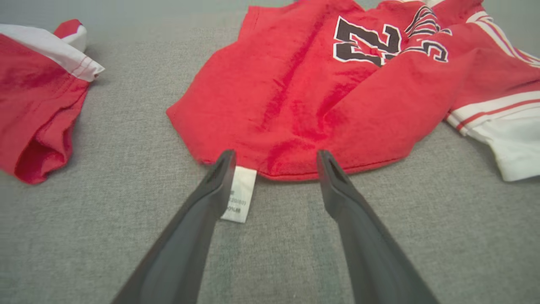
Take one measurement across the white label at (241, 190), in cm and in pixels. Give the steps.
Real size ≈ 3.2 cm
Edge pixels: (232, 221), (248, 168)
Size in the image = √((248 - 232)² + (221 - 168)²) = 55 px
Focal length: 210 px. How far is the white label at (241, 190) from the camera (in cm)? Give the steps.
Depth = focal length · real size / size in the image = 210 · 3.2 / 55 = 12.2 cm
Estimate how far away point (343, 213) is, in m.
0.075
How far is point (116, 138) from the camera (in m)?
0.156
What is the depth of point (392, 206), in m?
0.128
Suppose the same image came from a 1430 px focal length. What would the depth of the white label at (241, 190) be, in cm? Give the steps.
Depth = focal length · real size / size in the image = 1430 · 3.2 / 55 = 83.2 cm
